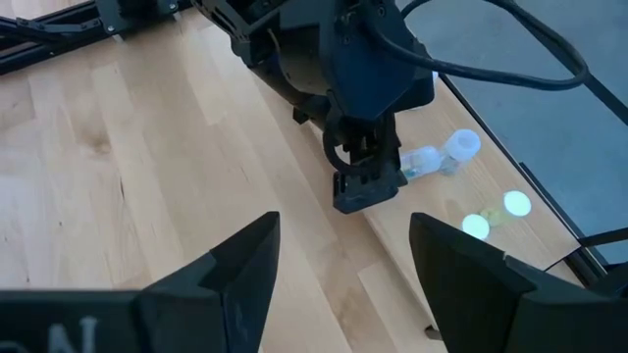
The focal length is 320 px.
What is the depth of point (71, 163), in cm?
46.6
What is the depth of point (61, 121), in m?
0.493
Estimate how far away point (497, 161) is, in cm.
39.8
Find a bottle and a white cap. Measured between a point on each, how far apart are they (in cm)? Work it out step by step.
Bottle: pixel (419, 160), depth ≈ 38.0 cm
White cap: pixel (463, 145), depth ≈ 34.7 cm
Gap in the image plane ≈ 4.0 cm
Depth gap = 38.0 - 34.7 = 3.3 cm
Straight-line distance = √(gap in the image plane² + depth gap²) = √(4.0² + 3.3²) = 5.2 cm
